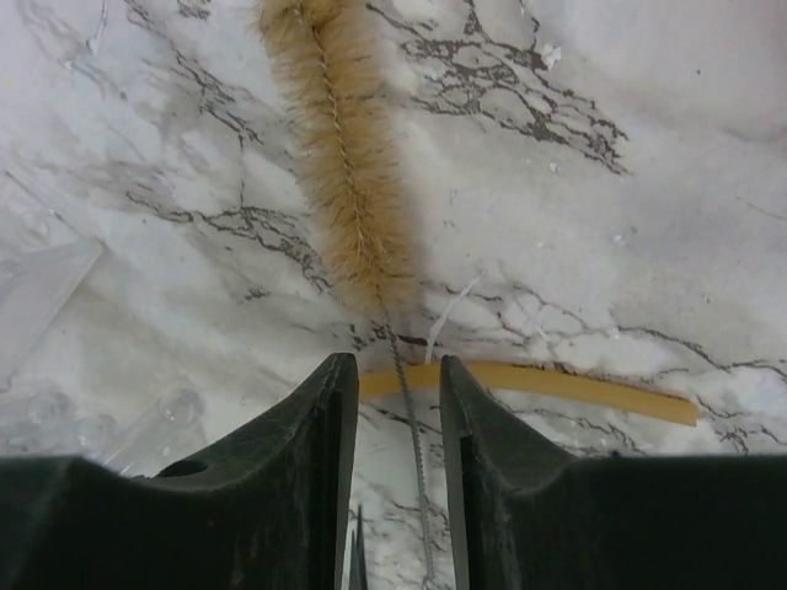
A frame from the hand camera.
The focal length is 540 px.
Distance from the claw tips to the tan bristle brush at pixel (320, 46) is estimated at 4 inches.
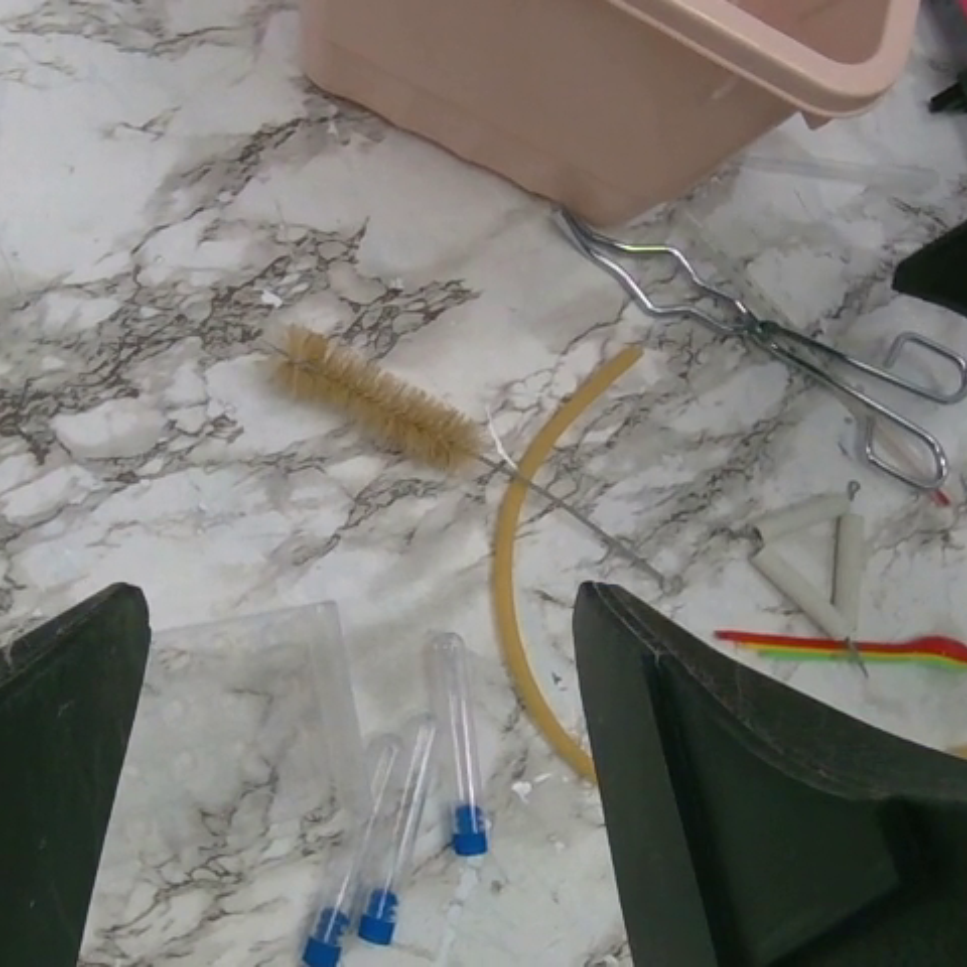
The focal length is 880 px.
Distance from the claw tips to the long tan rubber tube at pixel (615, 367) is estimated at 11 inches.
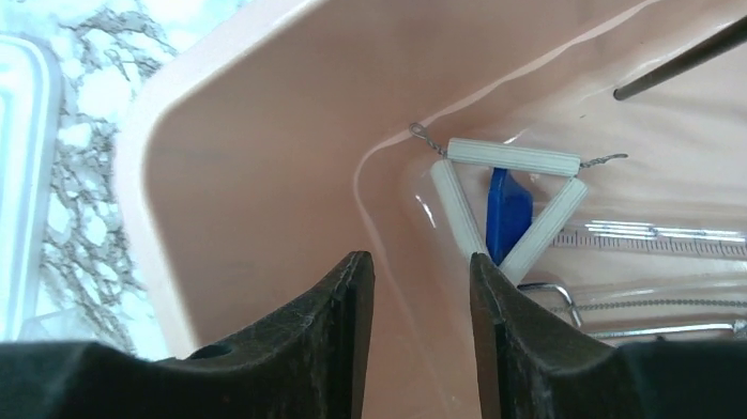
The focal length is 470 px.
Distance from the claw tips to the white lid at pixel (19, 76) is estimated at 15 inches.
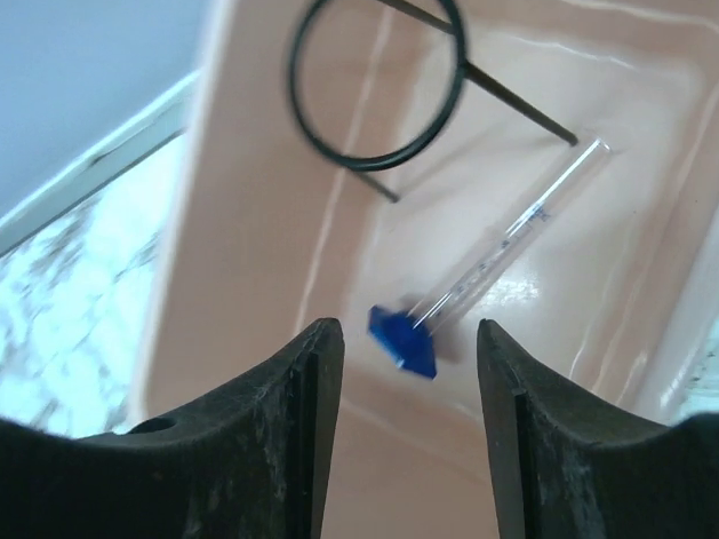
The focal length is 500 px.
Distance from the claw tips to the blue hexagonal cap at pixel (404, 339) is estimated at 6 inches.
